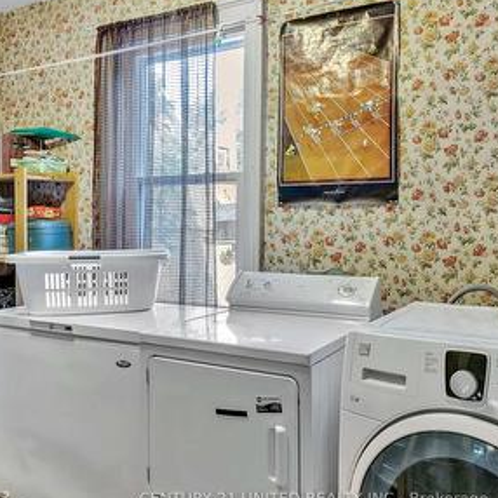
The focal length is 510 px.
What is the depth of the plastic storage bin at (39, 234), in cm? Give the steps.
Edge pixels: (6, 236), (72, 233)
Real size ≈ 39.0 cm
Apparent size = √((72 - 6)² + (236 - 233)²) = 66 px
Depth = focal length × real size / apparent size = 510 × 39.0 / 66 = 301.4 cm
